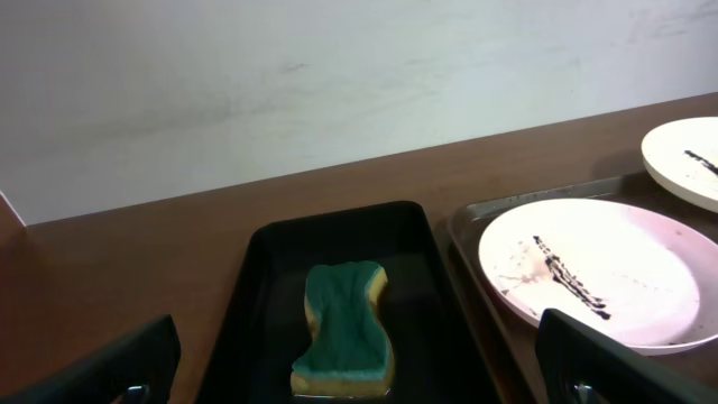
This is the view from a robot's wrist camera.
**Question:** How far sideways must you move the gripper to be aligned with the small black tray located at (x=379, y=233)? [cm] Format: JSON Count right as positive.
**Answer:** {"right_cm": 2.1}

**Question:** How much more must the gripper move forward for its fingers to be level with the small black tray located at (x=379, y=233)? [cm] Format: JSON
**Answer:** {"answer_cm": 28.3}

